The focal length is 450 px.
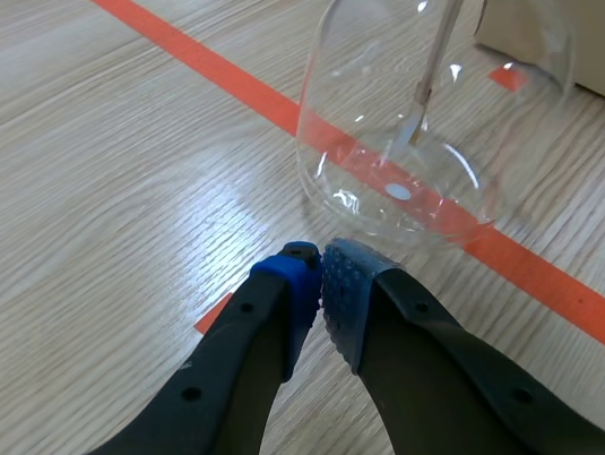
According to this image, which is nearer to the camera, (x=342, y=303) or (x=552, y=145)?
(x=342, y=303)

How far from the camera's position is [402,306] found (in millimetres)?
92

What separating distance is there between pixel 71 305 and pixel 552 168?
0.23 meters

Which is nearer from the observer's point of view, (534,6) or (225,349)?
(225,349)

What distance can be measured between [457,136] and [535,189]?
4.6cm

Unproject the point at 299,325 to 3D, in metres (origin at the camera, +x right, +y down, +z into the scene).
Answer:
(-0.001, 0.025, 0.114)

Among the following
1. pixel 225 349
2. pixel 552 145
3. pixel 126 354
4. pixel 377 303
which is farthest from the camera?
pixel 552 145

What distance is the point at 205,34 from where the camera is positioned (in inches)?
11.16

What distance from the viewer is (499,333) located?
0.551 ft

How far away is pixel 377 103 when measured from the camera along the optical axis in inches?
9.67

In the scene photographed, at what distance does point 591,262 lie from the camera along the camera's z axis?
189 mm

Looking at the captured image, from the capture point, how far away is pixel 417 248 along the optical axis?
18.9cm

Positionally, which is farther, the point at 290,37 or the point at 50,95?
the point at 290,37

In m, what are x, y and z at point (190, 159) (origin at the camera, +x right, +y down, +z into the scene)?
(-0.055, -0.034, 0.218)

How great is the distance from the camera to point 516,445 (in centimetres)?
6.1

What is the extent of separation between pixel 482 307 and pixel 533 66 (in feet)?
0.55

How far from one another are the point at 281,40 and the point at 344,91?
6.3 centimetres

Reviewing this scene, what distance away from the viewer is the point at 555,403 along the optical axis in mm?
67

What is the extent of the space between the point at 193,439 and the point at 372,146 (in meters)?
0.19

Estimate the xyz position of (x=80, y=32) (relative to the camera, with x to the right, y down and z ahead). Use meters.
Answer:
(-0.143, -0.126, 0.283)

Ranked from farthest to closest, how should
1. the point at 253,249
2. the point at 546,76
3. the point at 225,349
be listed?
1. the point at 546,76
2. the point at 253,249
3. the point at 225,349

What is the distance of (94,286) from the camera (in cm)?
17.4

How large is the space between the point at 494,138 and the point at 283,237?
12.4 cm
